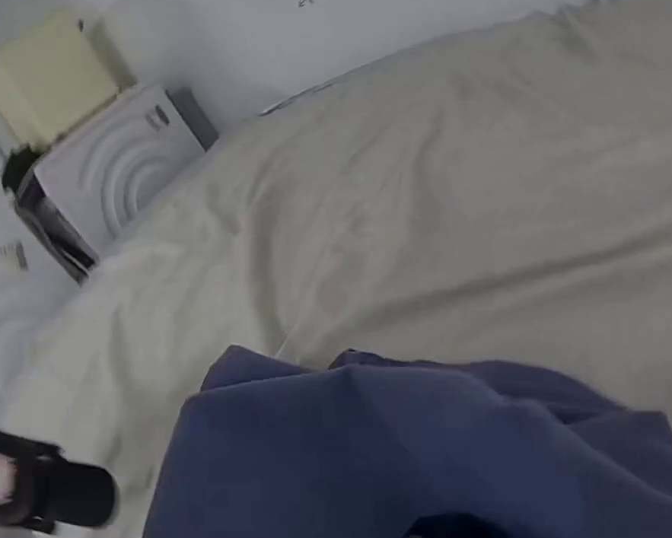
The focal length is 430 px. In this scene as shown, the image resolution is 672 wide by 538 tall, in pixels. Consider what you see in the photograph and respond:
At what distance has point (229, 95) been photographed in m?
1.49

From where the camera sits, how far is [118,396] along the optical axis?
1.269 ft

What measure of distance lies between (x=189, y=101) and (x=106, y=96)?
33.7cm

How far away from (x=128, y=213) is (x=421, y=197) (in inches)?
48.08

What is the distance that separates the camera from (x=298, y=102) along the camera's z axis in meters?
1.09

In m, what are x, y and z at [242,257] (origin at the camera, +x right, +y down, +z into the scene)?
(-0.093, -0.012, 0.428)

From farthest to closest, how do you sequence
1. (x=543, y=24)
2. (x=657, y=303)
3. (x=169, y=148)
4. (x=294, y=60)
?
(x=169, y=148)
(x=294, y=60)
(x=543, y=24)
(x=657, y=303)

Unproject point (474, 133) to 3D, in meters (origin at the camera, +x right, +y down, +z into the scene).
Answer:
(0.118, -0.125, 0.366)

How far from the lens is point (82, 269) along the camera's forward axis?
47.91 inches

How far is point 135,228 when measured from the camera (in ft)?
3.26

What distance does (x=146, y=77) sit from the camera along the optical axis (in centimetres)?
160.7

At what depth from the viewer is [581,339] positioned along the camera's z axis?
16.2 cm

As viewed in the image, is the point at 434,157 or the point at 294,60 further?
the point at 294,60

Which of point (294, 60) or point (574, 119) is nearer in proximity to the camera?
point (574, 119)

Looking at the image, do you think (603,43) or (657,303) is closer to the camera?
(657,303)

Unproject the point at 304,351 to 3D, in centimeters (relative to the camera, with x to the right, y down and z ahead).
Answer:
(-2.0, 4.9, 25.9)

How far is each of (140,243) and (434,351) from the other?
749 mm

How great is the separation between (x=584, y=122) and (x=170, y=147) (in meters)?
1.41

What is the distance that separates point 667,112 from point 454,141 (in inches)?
7.29

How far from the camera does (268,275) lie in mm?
366

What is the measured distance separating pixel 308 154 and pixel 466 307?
0.43 m

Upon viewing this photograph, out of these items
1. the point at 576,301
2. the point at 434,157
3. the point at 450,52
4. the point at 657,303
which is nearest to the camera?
the point at 657,303

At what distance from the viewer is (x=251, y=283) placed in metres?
0.37
